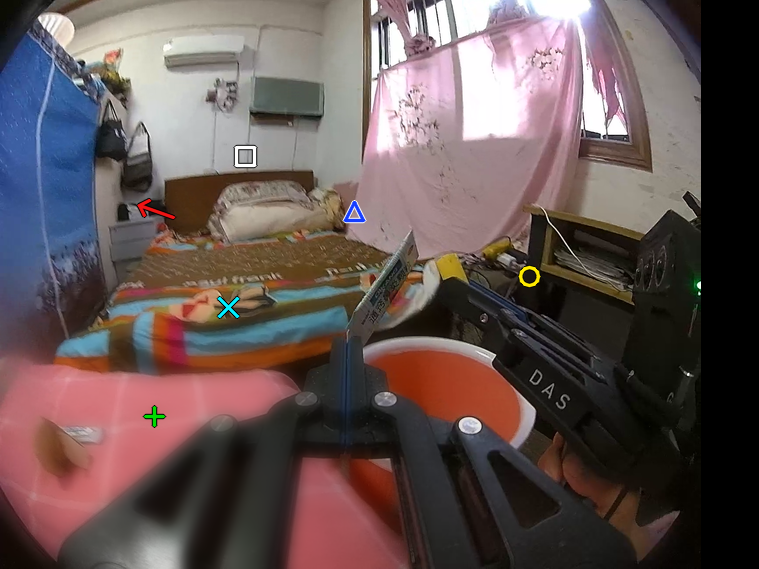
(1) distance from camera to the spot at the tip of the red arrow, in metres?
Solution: 1.67
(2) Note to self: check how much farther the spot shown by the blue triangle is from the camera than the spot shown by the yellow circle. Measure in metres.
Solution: 1.22
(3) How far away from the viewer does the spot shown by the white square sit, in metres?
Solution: 2.20
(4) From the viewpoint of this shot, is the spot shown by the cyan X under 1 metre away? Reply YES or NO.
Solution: YES
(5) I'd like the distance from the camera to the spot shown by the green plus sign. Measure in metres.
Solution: 0.20
